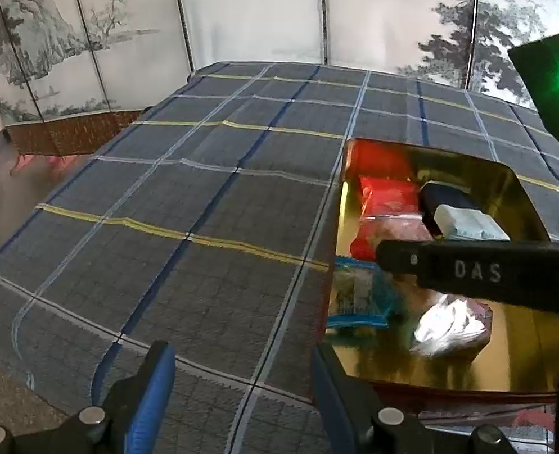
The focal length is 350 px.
**Question:** For the grey plaid cloth near (191, 207) and the point at (242, 252), how much farther from the camera is the first (millimetres)? Tell me briefly.
**Answer:** About 48 millimetres.

**Question:** Which is further into the scene, the silver packet near (450, 325) or the blue-edged packet near (354, 291)? Tell me briefly.
**Answer:** The blue-edged packet sits farther back.

**Question:** Estimate the distance between the camera and the point at (110, 86). Give it in millimetres. Tell me briefly.
**Answer:** About 1323 millimetres.

**Question:** Looking at this photo, what's the depth of the point at (149, 125) (millimetres)? Tell me briefly.
**Answer:** About 486 millimetres from the camera.

**Question:** Distance of the tray near (528, 353) from the lens (millimetres)? Tell me briefly.
**Answer:** It's roughly 196 millimetres from the lens.

**Question:** distance camera the point at (305, 9)
Give it in millimetres. Tell me briefly.
**Answer:** Roughly 990 millimetres from the viewpoint.

**Question:** Check whether the distance from the camera to the point at (239, 377) is below 80 millimetres.
**Answer:** no

